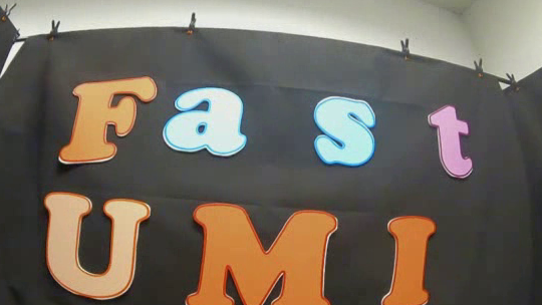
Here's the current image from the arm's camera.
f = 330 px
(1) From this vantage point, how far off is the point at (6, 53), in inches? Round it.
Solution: The camera is 35in from the point at (6, 53).
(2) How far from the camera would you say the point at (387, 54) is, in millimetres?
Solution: About 1160mm from the camera.
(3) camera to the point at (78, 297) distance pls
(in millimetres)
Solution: 641mm, roughly.
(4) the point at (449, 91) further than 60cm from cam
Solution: yes
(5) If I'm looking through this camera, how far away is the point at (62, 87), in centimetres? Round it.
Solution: Around 89cm.
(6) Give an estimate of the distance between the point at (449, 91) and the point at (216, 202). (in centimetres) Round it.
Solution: ~98cm
